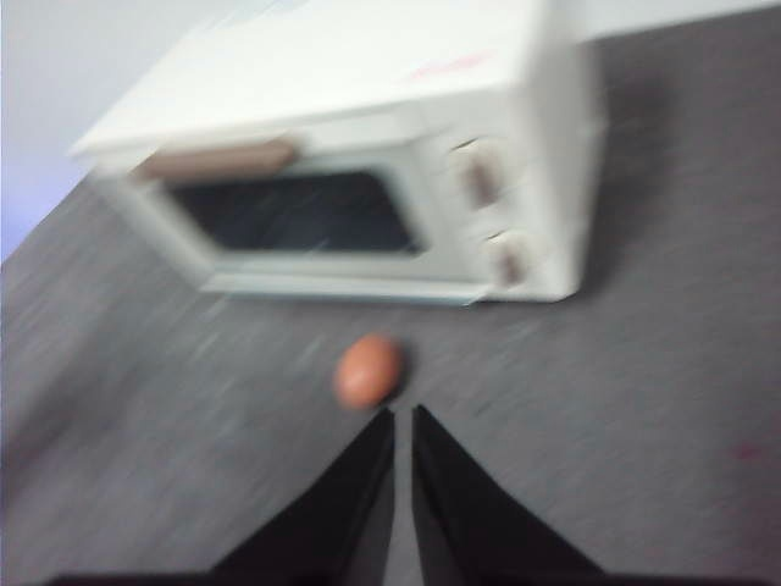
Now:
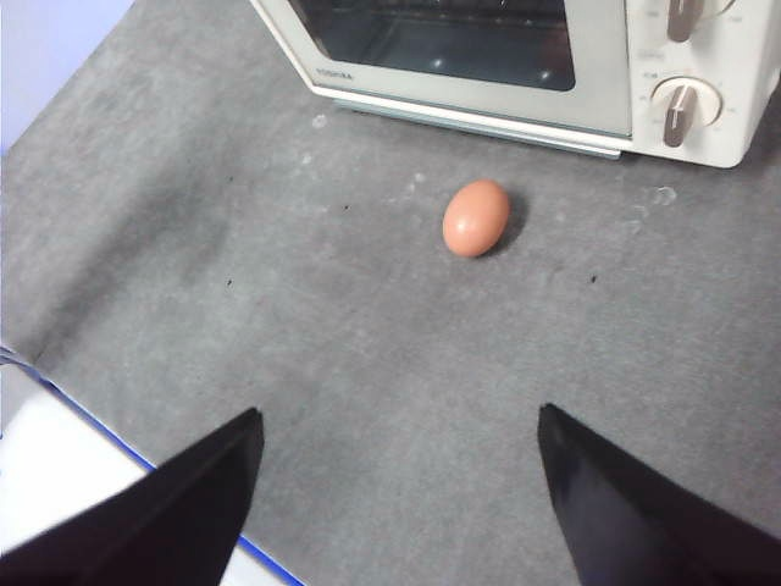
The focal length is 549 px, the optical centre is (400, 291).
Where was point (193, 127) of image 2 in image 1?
[93, 330]
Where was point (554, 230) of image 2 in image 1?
[441, 371]
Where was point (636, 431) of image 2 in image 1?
hidden
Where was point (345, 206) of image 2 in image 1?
[247, 379]
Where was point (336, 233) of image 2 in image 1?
[239, 408]
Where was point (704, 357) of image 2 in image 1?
[588, 463]
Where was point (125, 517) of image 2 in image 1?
on the gripper
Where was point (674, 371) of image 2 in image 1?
[566, 483]
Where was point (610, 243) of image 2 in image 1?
[490, 375]
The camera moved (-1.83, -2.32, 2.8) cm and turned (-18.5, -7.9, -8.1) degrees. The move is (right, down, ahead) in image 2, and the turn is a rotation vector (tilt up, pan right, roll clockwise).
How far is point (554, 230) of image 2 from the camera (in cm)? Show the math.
Same point in image 1: (441, 371)
Lens distortion: small
With the camera's turn undone = (441, 371) rotated by (18.5, 7.9, 8.1) degrees = (520, 203)
Disparity in x = 520 - 554 = -34 px
Pixels from centre = 520 - 400 = 120 px
Depth = (focal length * move right - pixels from centre * move ahead) / disparity = (549 * (-1.83) - 120 * 2.8) / (-34) = (-1004.67 - 336) / (-34) = -1340.67 / (-34) = 39.4 cm
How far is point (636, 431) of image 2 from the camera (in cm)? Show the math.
Same point in image 1: hidden, so can't triangulate
Depth by eye ≈ 31.4 cm
